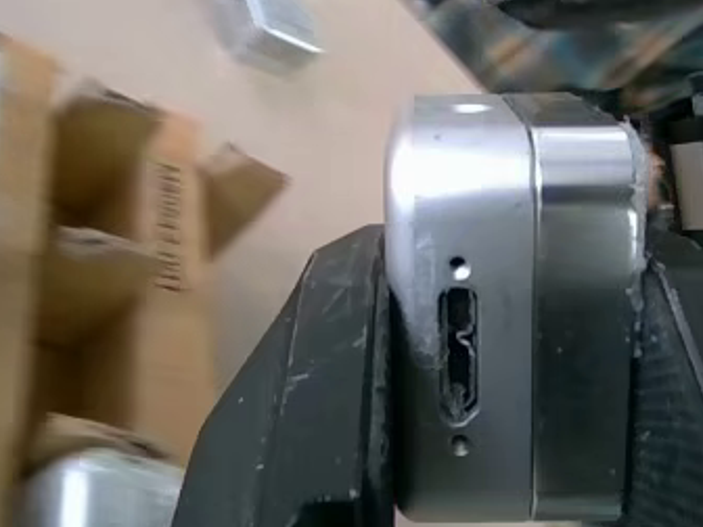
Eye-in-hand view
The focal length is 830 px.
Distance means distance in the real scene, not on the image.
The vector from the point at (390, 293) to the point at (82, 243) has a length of 5 inches.
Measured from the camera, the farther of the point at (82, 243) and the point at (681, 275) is the point at (82, 243).
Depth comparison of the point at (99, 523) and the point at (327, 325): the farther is the point at (99, 523).
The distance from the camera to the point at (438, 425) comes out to 3 inches.
